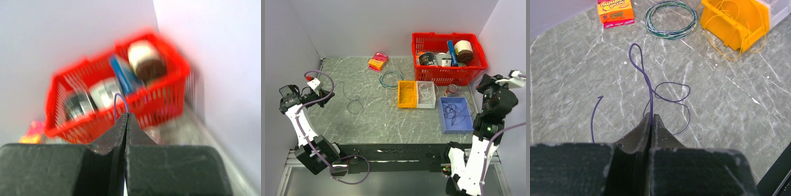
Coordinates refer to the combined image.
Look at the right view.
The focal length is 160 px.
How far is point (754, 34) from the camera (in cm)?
43.7
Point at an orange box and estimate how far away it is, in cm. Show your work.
Position in the image: (615, 12)
Edge pixels: (598, 15), (632, 8)
Apparent size = √((632 − 598)² + (15 − 8)²) = 35 px
Physical size ≈ 10.5 cm
Depth = focal length × physical size ÷ apparent size = 160 × 10.5 ÷ 35 = 48.0 cm
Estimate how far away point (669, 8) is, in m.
0.544
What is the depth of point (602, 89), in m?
0.423
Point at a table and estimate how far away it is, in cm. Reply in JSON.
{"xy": [725, 123], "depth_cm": 38.4}
